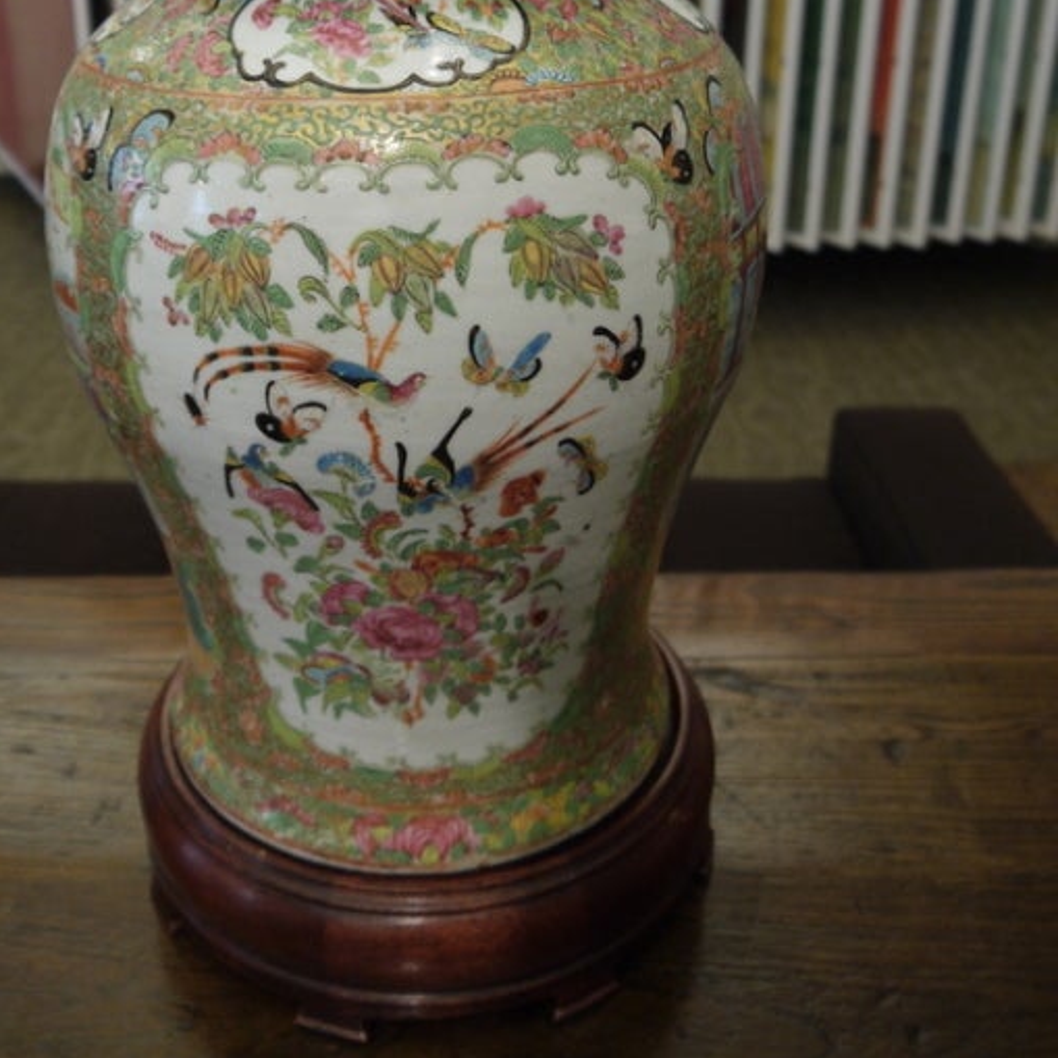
The spot at [379, 601] is at a depth of 79.6 cm.
The direct distance between the porcelain ginger jar at [402, 306] and the wooden stand at [435, 915] works out to 25.8 cm.
The estimated depth of the spot at [244, 420] from the camera is 75.3 cm.
Between the porcelain ginger jar and the wooden stand, the one that comes first in depth is the porcelain ginger jar.
The spot at [273, 344] has a depth from the camera of 73.5 cm.
